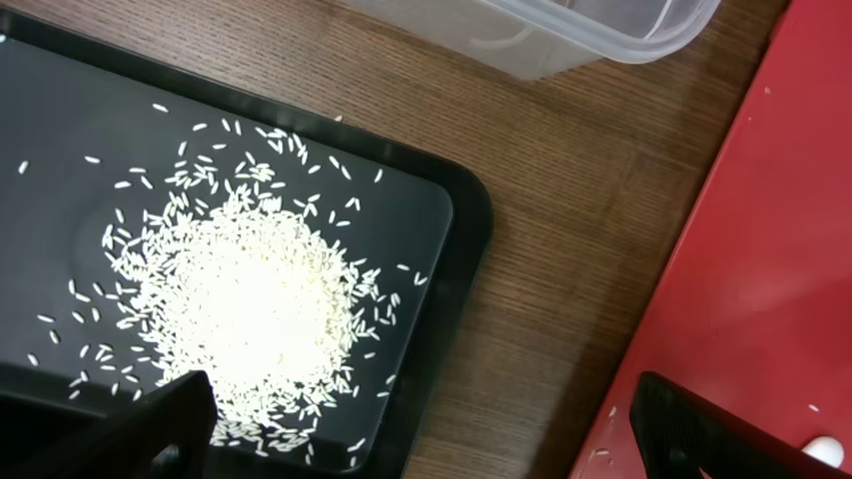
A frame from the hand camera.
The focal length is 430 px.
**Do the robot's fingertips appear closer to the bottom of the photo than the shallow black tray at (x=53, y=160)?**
yes

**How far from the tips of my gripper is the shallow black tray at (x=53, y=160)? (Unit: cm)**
20.5

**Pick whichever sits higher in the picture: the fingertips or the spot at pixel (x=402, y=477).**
the fingertips

